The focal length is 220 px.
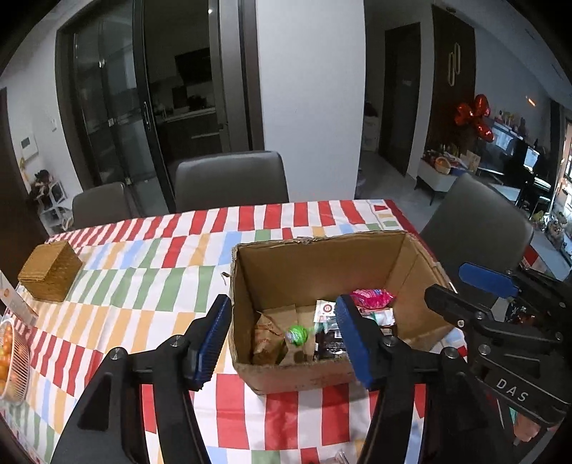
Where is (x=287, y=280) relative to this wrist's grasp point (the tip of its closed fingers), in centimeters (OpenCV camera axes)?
(0.6, 1.7, 16.6)

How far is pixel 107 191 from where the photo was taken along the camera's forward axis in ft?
1.939

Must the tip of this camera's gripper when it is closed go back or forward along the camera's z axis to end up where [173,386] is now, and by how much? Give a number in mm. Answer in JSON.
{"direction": "back", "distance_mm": 74}

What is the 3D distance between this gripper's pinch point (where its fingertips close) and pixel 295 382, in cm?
12.3

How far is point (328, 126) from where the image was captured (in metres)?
1.131

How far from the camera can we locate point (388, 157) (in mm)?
2811

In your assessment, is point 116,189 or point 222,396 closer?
point 222,396

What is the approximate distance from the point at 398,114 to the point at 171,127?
3283mm

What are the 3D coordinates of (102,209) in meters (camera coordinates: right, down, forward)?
(-0.671, -0.122, 0.602)

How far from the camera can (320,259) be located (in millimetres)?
276

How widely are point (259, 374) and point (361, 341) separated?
111 mm

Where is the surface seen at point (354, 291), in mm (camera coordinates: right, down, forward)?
(114, 78, 333)

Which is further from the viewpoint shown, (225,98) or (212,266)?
(225,98)

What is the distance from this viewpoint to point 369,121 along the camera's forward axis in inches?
109.49

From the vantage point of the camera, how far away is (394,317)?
303 mm

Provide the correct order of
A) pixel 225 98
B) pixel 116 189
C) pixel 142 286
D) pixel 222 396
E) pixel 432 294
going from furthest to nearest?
1. pixel 225 98
2. pixel 116 189
3. pixel 142 286
4. pixel 222 396
5. pixel 432 294

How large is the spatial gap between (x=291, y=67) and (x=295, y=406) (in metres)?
1.320

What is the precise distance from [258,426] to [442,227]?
0.802 m

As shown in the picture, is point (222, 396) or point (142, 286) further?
point (142, 286)

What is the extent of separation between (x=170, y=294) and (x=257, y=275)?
0.214 m

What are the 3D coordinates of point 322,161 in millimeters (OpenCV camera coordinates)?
(243, -501, 1279)

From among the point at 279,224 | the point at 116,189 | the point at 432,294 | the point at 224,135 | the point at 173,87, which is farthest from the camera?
the point at 173,87

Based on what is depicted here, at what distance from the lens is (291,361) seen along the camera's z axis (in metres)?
0.277

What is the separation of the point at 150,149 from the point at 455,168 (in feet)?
8.778

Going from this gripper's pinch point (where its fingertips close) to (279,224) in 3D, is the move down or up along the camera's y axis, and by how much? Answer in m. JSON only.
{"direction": "up", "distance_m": 0.078}

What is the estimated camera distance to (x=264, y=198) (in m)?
0.687

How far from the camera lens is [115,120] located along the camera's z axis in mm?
1027
